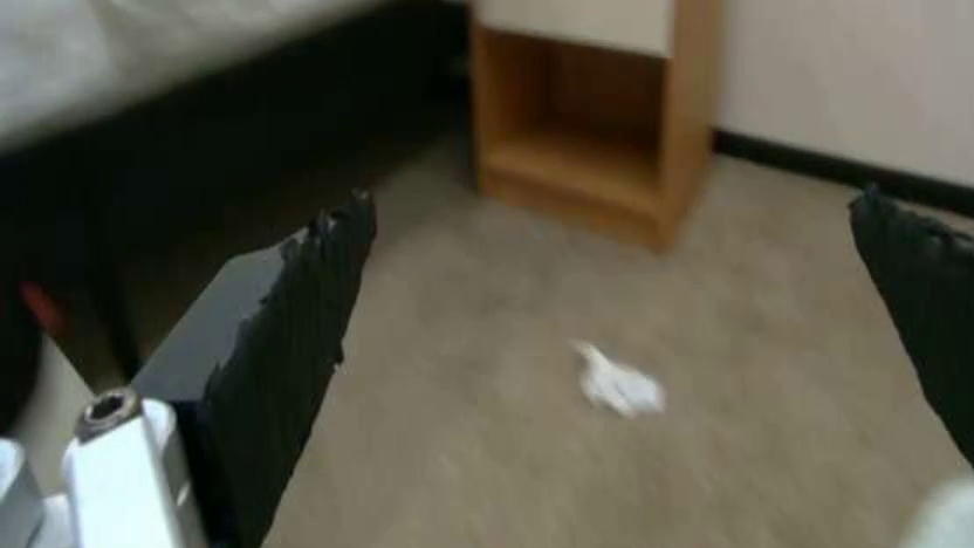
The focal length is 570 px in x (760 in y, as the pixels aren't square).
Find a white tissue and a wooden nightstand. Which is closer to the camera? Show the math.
White tissue: at (618, 383), depth ≈ 77.0 cm
Wooden nightstand: at (585, 63), depth ≈ 129.5 cm
Depths: 77.0 < 129.5
Closer: white tissue
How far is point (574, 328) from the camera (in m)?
0.871
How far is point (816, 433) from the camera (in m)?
0.716
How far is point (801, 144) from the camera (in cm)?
121.9
